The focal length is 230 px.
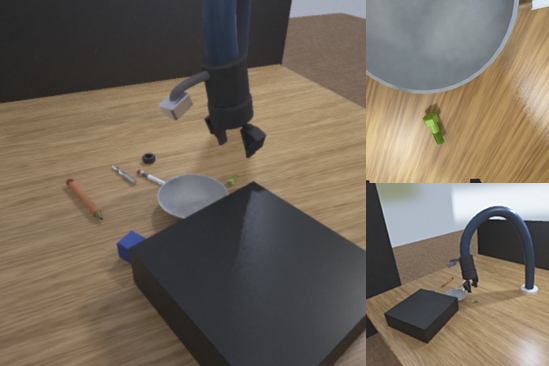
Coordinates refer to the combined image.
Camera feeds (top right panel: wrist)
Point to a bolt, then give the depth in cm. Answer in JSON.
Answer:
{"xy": [434, 127], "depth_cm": 20.9}

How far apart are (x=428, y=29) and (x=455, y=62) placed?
33mm

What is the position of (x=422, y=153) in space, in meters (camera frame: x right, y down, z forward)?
(-0.037, 0.065, 0.234)

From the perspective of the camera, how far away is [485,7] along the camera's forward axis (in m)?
0.166

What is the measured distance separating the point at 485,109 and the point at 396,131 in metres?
0.092

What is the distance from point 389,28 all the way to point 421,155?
132 millimetres

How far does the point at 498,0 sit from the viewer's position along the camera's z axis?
0.518 ft

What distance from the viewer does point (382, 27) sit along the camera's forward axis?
0.175 metres

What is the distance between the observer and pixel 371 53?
0.171m

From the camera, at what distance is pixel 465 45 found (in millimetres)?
178

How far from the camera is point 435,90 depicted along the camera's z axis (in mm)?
171

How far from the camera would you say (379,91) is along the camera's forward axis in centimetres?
20.4

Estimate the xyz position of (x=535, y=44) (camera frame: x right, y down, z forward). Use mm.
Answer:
(63, -38, 189)

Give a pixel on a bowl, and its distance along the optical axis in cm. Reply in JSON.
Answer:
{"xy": [421, 39], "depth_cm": 18.1}

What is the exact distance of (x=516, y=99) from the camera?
0.209m
